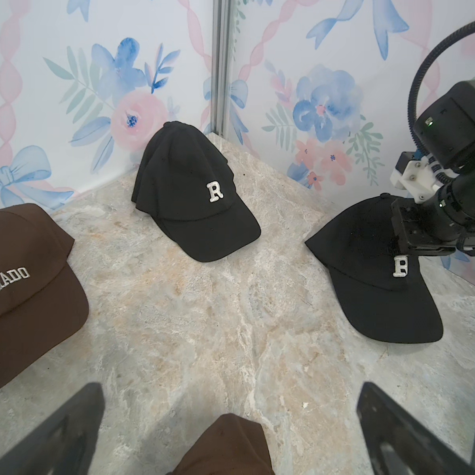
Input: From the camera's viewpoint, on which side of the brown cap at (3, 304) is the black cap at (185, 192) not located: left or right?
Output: left
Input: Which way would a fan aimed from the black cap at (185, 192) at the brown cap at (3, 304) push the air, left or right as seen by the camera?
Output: left
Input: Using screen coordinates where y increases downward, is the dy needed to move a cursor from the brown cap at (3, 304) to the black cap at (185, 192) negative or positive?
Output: negative
